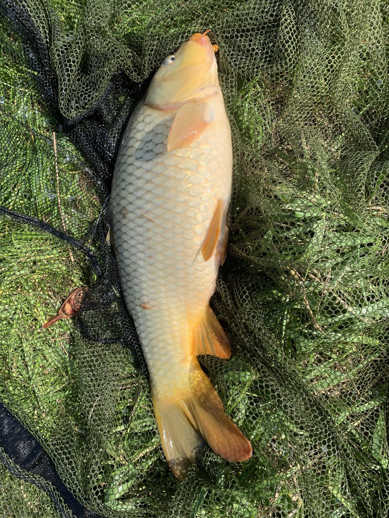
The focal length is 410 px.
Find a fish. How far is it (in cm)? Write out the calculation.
Pixel: (178, 245)
Opposite edges: (172, 56), (184, 475)
Size in the image = √((184 − 172)² + (475 − 56)²) = 419 px
Actual size ≈ 42.3 cm
Depth = focal length × actual size ÷ size in the image = 410 × 42.3 ÷ 419 = 41.4 cm
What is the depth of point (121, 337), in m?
0.453
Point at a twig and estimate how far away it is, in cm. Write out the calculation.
Pixel: (58, 190)
Opposite edges: (52, 132), (72, 261)
Size in the image = √((72 − 52)² + (261 − 132)²) = 131 px
Actual size ≈ 14.9 cm
Depth = focal length × actual size ÷ size in the image = 410 × 14.9 ÷ 131 = 46.6 cm
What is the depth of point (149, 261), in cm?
41.8
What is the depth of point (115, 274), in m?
0.462
